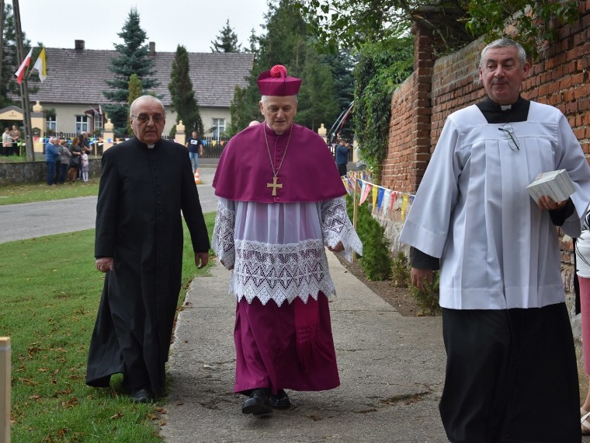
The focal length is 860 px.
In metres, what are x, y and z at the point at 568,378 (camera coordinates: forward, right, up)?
(4.14, 1.32, -0.75)

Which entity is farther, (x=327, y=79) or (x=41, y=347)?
(x=327, y=79)

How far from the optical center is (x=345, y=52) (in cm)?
5970

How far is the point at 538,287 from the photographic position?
414cm

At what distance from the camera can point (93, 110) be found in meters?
56.6

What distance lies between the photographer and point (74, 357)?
6.84m

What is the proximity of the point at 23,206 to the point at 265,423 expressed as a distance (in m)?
18.8

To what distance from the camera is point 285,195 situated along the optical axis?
549 cm

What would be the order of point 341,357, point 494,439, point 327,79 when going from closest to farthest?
point 494,439 < point 341,357 < point 327,79

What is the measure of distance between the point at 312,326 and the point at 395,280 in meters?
5.49

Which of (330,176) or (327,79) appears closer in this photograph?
(330,176)

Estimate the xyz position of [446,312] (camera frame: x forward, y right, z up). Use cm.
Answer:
(429, 76, -45)

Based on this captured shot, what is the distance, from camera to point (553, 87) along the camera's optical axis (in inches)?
261

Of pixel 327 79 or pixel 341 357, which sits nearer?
pixel 341 357

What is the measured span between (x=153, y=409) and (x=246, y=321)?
2.59 ft

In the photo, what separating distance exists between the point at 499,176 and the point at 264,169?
1834mm

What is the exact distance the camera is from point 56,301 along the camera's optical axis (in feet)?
31.3

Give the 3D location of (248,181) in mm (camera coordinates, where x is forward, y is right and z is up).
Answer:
(5552, -298, 258)

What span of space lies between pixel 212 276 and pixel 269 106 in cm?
593

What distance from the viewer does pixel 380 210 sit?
1217cm

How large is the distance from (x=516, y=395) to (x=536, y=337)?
0.96 ft

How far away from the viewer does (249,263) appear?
549 cm

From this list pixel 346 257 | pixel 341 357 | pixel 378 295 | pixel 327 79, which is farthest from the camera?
pixel 327 79
